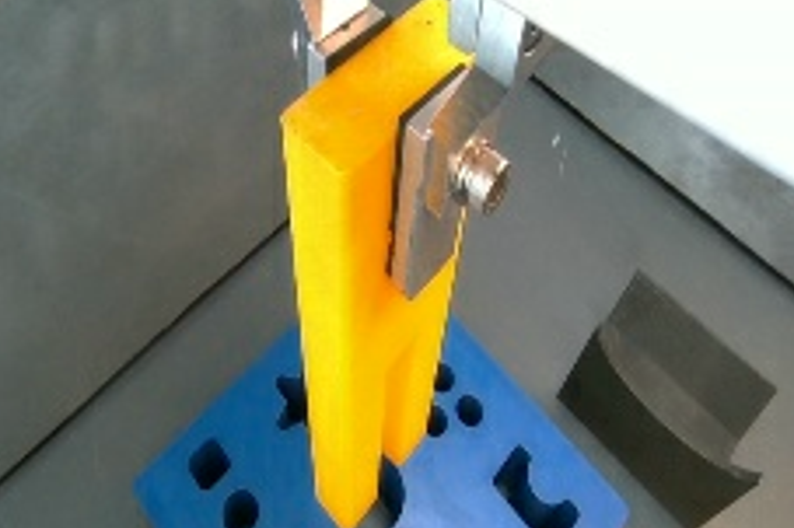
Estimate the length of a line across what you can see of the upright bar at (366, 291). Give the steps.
Physical span ≈ 15.6 cm
Opposite edges: (358, 523), (376, 41)
Span in the image = √((376 − 358)² + (523 − 41)²) = 482 px
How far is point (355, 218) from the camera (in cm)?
12.3
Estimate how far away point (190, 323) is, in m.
0.455
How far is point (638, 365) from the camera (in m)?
0.452
